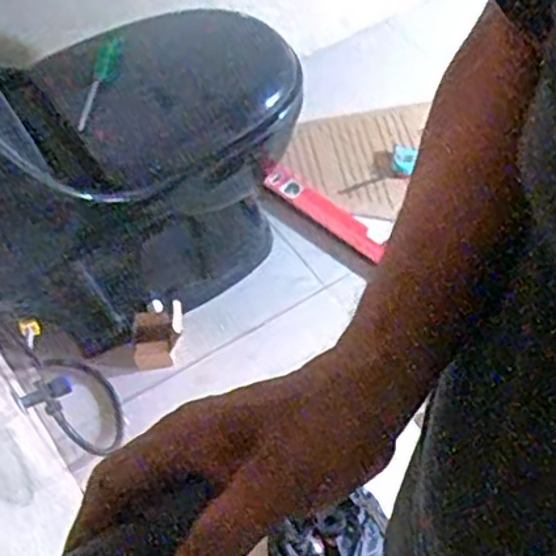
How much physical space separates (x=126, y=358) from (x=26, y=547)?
1.305 ft

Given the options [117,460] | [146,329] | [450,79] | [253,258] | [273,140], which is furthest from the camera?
[253,258]

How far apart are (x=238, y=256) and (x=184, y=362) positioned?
0.282 meters

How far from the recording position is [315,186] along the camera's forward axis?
166.9 cm

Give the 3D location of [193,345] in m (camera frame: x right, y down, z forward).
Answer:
(-0.160, 0.130, 1.431)

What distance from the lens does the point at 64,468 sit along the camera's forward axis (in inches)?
48.99

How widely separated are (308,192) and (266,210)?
0.117m

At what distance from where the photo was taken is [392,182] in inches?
65.13

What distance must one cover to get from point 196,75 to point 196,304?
1.562ft

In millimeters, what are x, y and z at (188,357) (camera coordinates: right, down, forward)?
(-169, 152, 1424)

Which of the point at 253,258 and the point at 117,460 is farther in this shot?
the point at 253,258

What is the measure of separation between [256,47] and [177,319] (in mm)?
482

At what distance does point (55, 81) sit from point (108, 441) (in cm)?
59.0

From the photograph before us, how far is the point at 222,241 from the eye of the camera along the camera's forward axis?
5.040ft

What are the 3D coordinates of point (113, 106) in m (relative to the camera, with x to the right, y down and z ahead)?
(-0.246, -0.252, 1.195)

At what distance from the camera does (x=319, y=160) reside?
66.73 inches

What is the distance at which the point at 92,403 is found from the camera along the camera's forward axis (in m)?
1.288

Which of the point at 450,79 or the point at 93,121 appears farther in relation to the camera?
the point at 93,121

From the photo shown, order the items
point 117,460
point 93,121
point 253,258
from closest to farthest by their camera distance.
point 117,460 < point 93,121 < point 253,258

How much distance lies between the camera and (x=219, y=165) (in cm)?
123.7

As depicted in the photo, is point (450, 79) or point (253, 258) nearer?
point (450, 79)

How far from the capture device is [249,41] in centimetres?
133.8

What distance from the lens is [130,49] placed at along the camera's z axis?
1.241 metres
